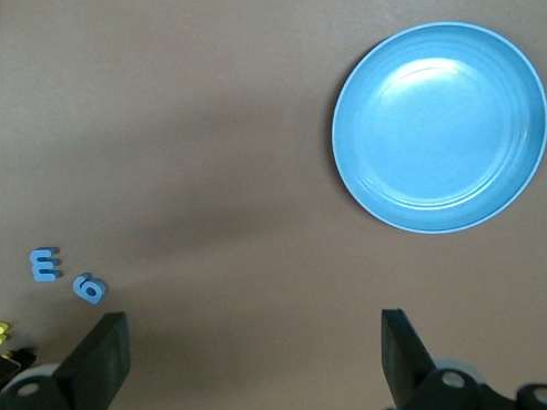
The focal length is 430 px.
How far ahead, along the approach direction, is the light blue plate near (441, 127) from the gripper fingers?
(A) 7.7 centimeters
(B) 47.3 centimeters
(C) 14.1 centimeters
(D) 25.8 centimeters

(D)

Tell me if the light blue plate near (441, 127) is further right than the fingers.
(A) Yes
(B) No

(A)

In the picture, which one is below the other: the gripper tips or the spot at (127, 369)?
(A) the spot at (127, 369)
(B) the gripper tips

(A)

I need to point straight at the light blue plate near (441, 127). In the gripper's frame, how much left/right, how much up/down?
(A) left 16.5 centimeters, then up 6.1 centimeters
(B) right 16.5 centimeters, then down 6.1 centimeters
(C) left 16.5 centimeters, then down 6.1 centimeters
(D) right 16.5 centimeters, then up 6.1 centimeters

(D)

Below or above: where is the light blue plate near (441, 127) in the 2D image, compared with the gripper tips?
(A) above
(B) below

(A)

